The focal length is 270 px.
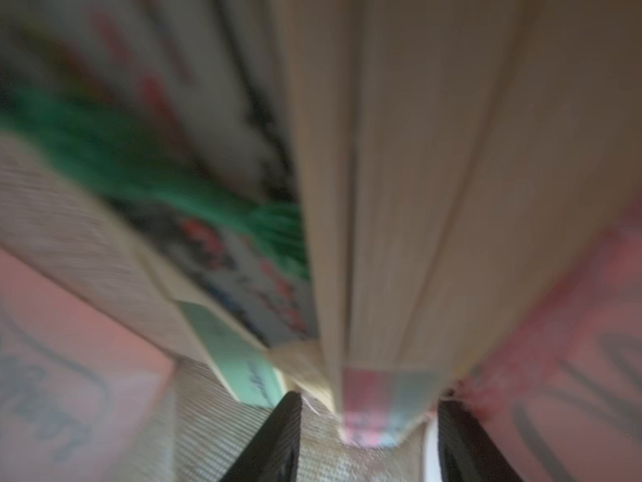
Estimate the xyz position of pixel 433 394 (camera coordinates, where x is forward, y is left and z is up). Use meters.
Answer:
(0.174, -0.076, -0.096)

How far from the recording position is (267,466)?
63 millimetres

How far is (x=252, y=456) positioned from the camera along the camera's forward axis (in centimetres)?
6.5

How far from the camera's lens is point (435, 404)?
18.3cm

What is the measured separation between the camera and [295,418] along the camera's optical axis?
83 millimetres

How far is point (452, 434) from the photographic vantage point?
7.2 cm

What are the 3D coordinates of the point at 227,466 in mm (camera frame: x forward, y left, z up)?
(309, 104, -237)

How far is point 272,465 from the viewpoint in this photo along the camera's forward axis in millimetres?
65

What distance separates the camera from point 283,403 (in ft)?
0.277

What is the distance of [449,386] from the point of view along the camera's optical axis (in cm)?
17.0

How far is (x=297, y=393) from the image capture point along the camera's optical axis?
9.1 centimetres

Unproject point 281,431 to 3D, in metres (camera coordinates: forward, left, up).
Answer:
(0.072, 0.010, -0.047)
